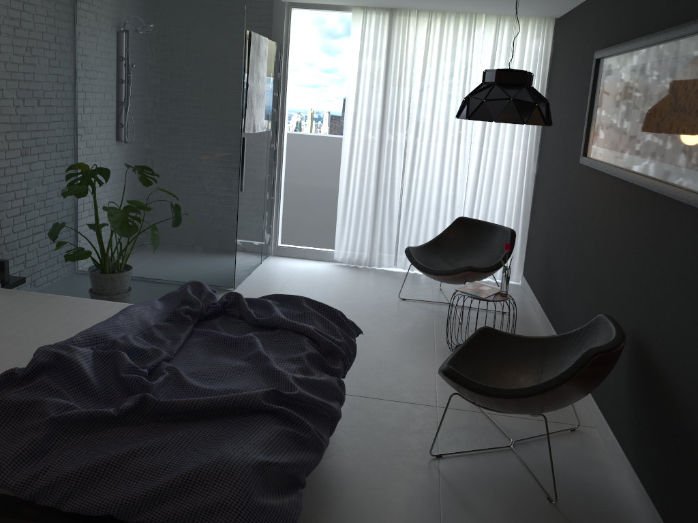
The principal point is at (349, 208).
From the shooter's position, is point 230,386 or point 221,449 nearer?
point 221,449

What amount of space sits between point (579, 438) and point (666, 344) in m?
0.90

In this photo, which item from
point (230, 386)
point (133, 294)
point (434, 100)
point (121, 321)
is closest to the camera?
point (230, 386)

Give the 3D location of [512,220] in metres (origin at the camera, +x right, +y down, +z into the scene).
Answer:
(1.56, 0.13, 5.76)

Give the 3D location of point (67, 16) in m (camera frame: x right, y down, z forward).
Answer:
(-2.19, -1.49, 4.70)

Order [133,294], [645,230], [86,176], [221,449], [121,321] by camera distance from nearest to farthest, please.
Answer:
[221,449] < [121,321] < [645,230] < [86,176] < [133,294]

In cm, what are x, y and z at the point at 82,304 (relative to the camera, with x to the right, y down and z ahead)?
(-144, 52, 326)

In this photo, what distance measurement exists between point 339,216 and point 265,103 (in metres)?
1.35

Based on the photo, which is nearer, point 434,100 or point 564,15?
point 564,15

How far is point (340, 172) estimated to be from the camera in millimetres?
5868

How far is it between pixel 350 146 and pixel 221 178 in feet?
4.81

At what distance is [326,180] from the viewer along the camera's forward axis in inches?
237

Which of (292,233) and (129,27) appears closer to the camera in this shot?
(129,27)

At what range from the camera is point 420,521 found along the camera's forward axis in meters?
2.41

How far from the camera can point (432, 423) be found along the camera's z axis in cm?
315

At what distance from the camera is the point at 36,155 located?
176 inches

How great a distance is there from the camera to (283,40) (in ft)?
19.0

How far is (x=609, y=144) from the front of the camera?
138 inches

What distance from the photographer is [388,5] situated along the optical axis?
5.33m

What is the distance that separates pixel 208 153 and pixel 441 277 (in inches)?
82.6

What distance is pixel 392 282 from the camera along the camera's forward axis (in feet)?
18.2

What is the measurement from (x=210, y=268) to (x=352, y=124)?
194 cm

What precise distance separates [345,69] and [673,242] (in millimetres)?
3879
